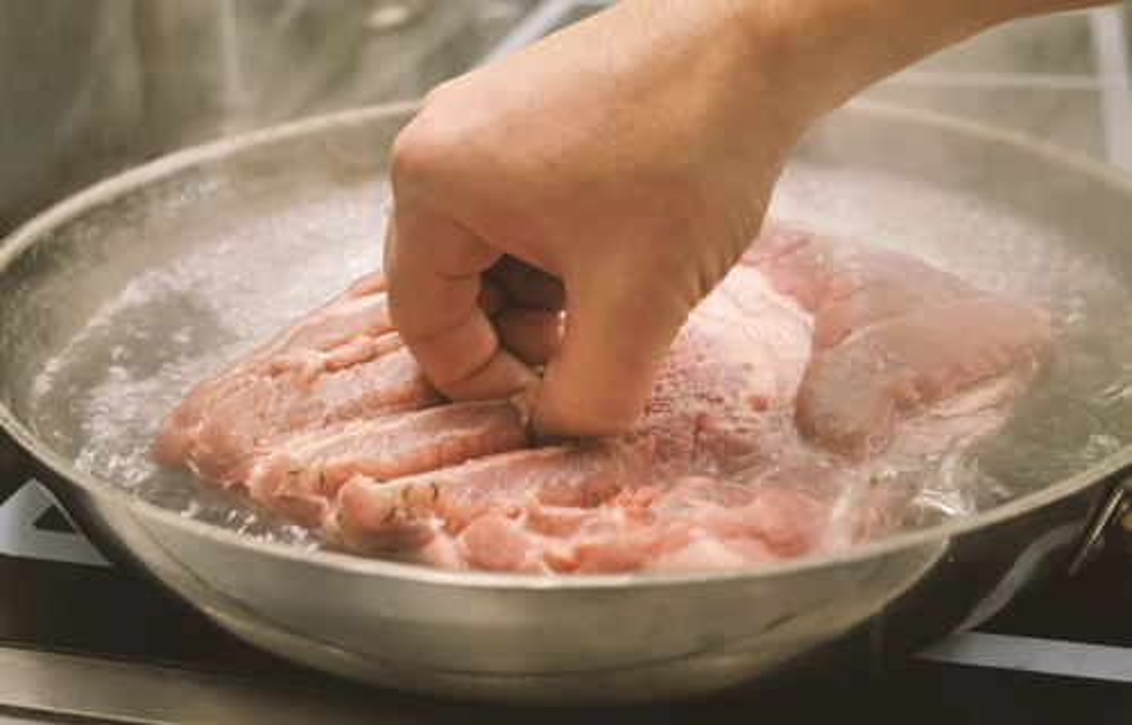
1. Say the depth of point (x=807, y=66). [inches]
15.0 inches.
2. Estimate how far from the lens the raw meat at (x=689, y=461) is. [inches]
17.2 inches.
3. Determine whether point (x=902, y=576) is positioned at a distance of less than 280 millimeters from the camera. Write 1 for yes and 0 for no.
0
